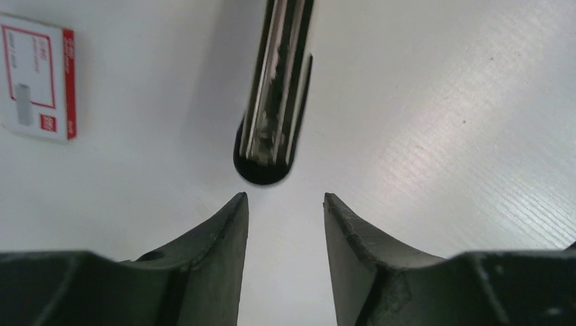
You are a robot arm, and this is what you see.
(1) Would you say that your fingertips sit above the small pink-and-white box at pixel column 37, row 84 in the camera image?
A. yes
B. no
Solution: B
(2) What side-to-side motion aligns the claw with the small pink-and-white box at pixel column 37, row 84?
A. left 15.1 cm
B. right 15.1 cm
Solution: A
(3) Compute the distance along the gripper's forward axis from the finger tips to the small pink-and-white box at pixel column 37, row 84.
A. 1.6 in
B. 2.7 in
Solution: B
